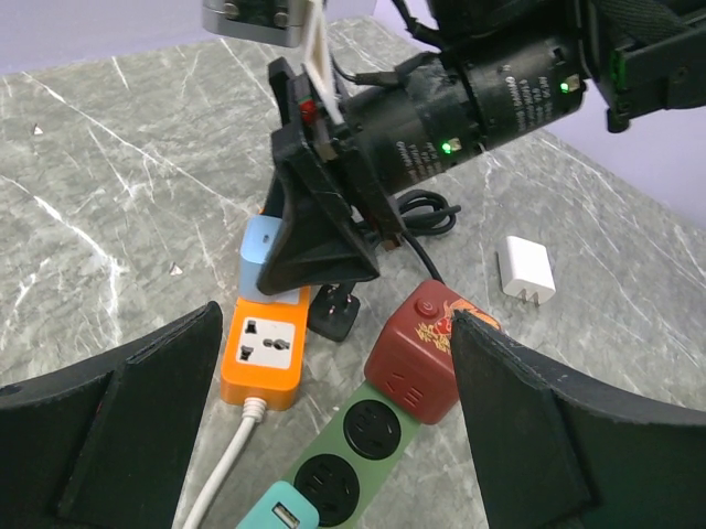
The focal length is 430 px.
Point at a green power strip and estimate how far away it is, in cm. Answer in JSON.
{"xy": [373, 473], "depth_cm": 24.8}
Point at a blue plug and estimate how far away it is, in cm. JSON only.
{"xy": [282, 507], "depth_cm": 18.4}
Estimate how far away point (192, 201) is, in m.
0.379
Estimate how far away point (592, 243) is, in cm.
51.5
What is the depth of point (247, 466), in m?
0.258
